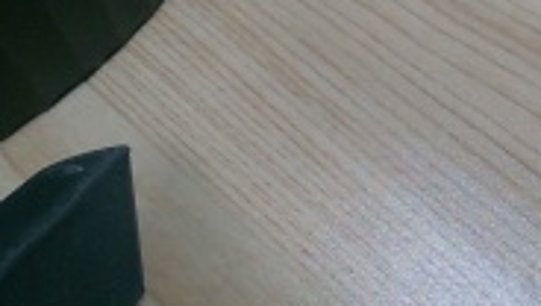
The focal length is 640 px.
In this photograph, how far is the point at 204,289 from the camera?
0.102 meters

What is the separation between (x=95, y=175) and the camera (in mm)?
80

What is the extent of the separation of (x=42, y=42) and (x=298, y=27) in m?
0.045

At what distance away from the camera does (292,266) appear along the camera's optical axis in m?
0.102

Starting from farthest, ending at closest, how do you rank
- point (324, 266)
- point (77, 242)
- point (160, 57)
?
point (160, 57) > point (324, 266) > point (77, 242)

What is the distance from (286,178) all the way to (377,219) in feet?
0.056

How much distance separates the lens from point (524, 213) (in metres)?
0.100

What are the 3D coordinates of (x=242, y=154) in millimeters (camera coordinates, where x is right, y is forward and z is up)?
(-4, 112, 0)

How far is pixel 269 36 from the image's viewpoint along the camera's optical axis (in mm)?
123

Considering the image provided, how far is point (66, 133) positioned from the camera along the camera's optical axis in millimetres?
119

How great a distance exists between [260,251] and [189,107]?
3.1cm

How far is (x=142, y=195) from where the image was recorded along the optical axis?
112 mm

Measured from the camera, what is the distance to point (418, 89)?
0.114m

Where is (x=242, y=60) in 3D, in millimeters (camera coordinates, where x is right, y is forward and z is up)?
(-5, 121, 17)

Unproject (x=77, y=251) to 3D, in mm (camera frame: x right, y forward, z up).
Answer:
(-21, 74, -11)

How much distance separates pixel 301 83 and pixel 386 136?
1.9 centimetres

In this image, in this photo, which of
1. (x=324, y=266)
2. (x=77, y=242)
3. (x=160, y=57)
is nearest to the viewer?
(x=77, y=242)

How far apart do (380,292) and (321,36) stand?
5.0cm

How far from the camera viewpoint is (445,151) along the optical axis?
107 mm

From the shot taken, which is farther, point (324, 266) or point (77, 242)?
point (324, 266)

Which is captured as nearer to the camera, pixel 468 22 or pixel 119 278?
pixel 119 278

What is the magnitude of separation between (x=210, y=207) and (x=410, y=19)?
0.052 m
